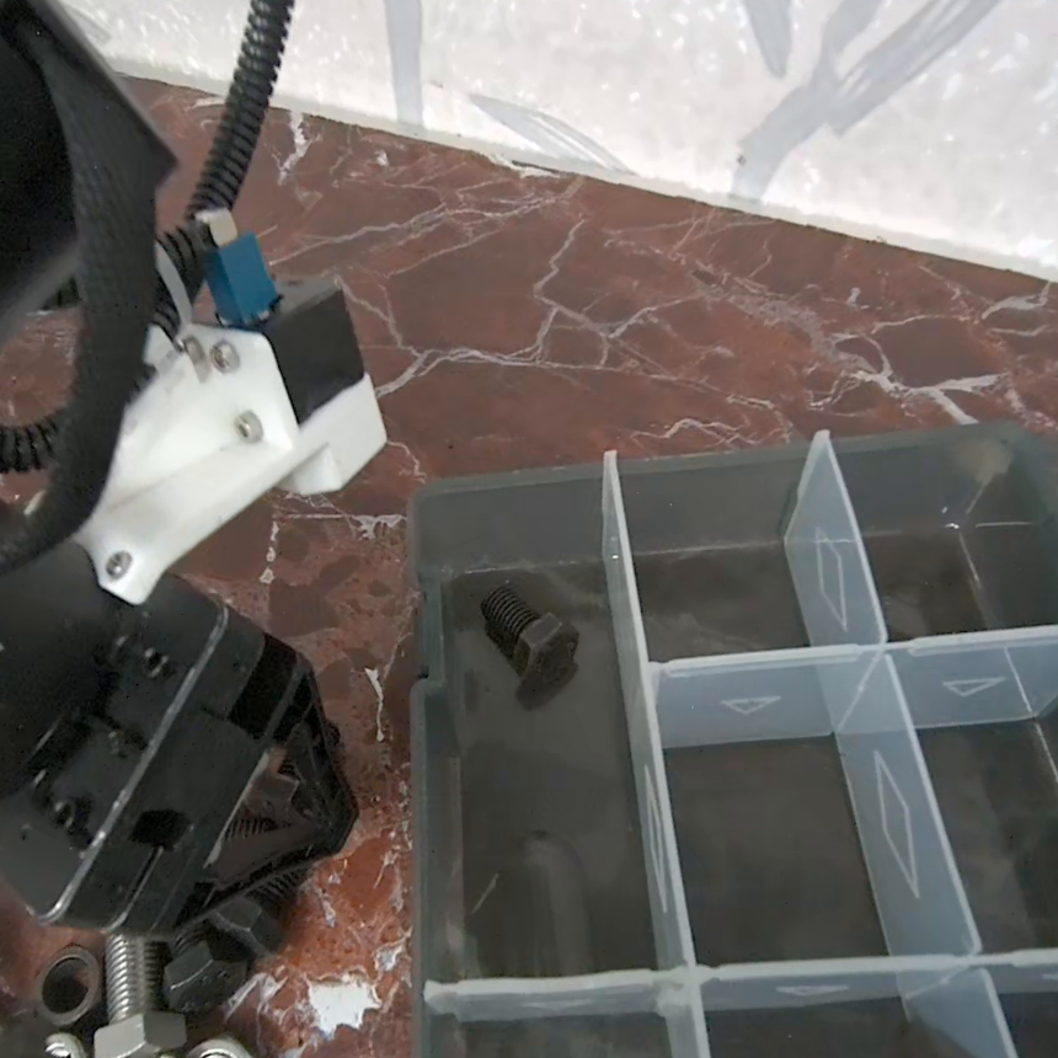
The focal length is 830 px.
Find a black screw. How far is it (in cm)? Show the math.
Pixel: (533, 636)
Edges: (508, 584), (559, 688)
Size in pixels = √((559 - 508)² + (688 - 584)²) = 116 px
True size ≈ 3.8 cm
Distance from the camera = focal length · true size / size in pixels = 830 · 3.8 / 116 = 27.2 cm
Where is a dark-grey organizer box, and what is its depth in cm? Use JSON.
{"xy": [853, 806], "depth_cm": 25.7}
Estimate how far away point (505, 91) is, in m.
0.46
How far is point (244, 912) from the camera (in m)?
0.24
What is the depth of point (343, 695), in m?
0.30
